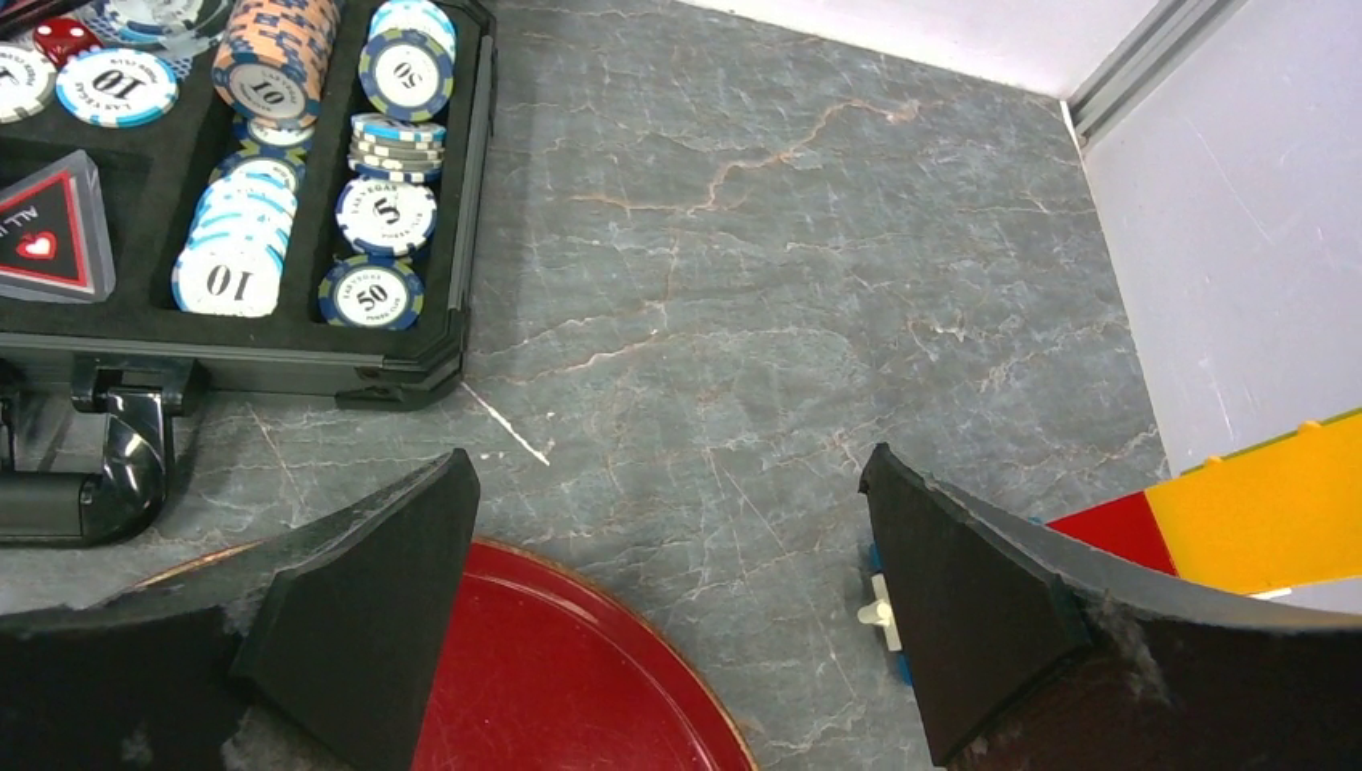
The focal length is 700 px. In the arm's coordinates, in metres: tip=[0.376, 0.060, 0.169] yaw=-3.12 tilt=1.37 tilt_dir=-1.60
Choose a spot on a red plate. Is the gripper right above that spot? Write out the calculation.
Red plate: at (569, 691)
Spot straight below the gripper: (590, 590)
Gap right in the image ≈ -0.004 m
Gap up in the image ≈ -0.035 m
Image right, in the arm's axes = (cos(yaw), sin(yaw)) = (cos(-3.12), sin(-3.12)) = (-1.000, -0.022)
Image up, in the arm's axes = (-sin(yaw), cos(yaw)) = (0.022, -1.000)
Move = gap right · image right + gap up · image up = -0.004 · (-1.000, -0.022) + (-0.035) · (0.022, -1.000) = (0.003, 0.035) m
Target = tip + move = (0.376, 0.060) + (0.003, 0.035) = (0.379, 0.095) m
Length of the move = √(0.003² + 0.035²) = 0.035 m
Lined up (within 0.02 m)? 0.035 ≥ 0.02, so no
